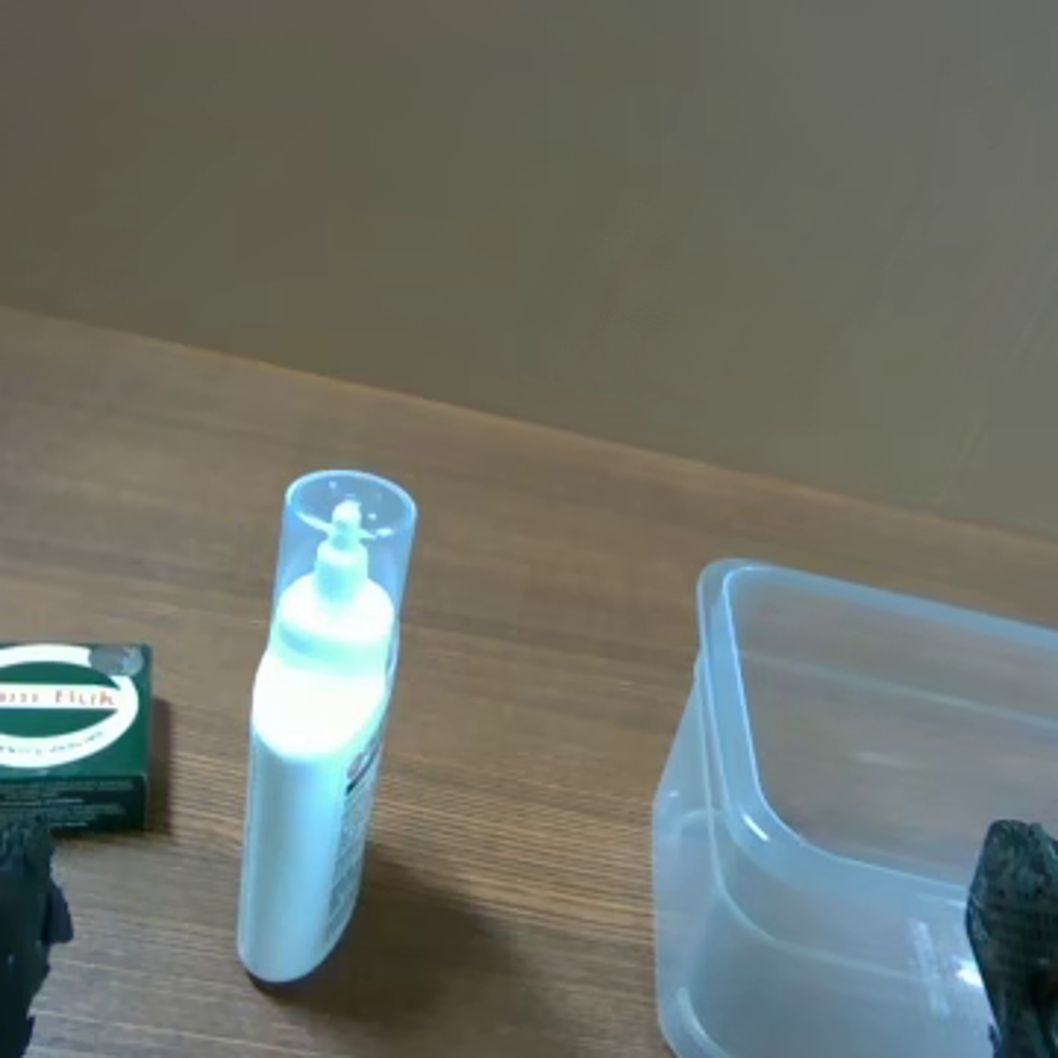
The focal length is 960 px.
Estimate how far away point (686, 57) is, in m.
0.501
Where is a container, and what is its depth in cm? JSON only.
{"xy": [900, 721], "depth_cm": 32.9}
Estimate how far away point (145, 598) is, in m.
0.386
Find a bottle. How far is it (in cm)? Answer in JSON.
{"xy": [324, 674], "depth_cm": 21.2}
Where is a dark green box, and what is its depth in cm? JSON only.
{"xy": [30, 750], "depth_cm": 27.4}
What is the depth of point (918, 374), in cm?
58.0
